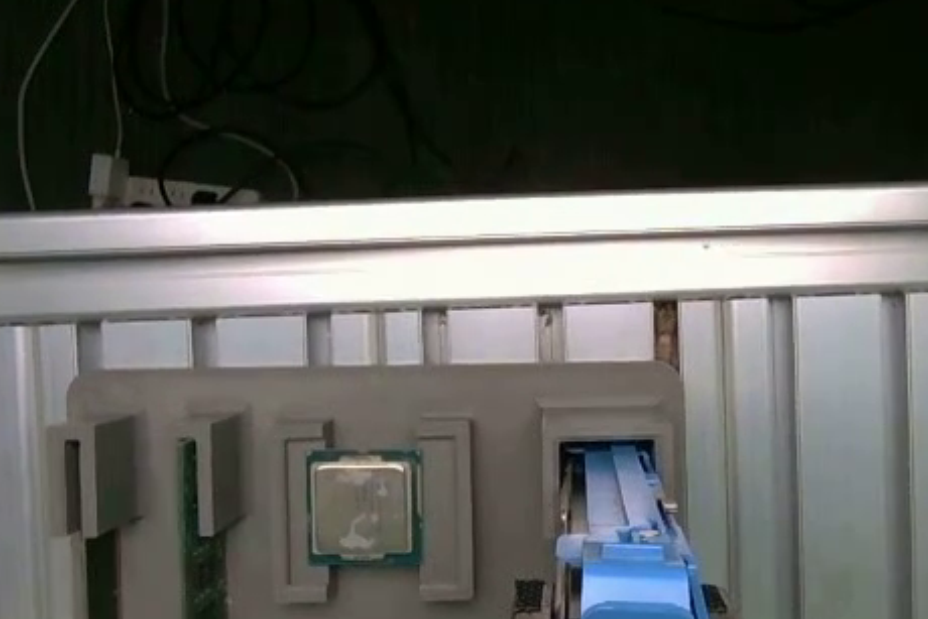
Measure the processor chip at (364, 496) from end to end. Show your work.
Physical span ~ 3.6 cm
Endpoints: (364, 454), (364, 563)
Span in the image = 563 - 454 = 109 px
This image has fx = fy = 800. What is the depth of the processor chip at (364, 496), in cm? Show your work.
Depth = focal length * physical span / span in the image = 800 * 3.6 / 109 = 26.4 cm
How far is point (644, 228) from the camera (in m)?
0.277
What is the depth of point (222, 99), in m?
1.099
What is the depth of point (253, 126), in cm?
109.9
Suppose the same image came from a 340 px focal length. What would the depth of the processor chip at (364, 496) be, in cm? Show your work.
Depth = focal length * physical span / span in the image = 340 * 3.6 / 109 = 11.2 cm
